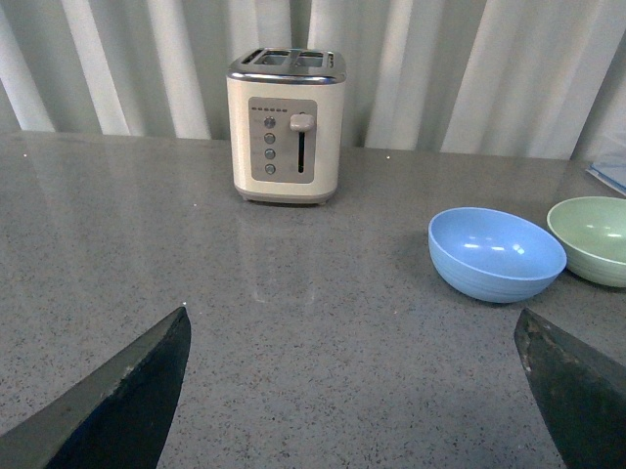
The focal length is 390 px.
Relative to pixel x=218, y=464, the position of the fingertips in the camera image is higher.
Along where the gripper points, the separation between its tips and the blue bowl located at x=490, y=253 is 0.309 metres.
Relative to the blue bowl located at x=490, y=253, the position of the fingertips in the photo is lower.
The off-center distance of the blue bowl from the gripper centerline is 0.200 metres to the right.
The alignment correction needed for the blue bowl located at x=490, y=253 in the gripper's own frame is 0.200 metres to the right and 0.172 metres down.
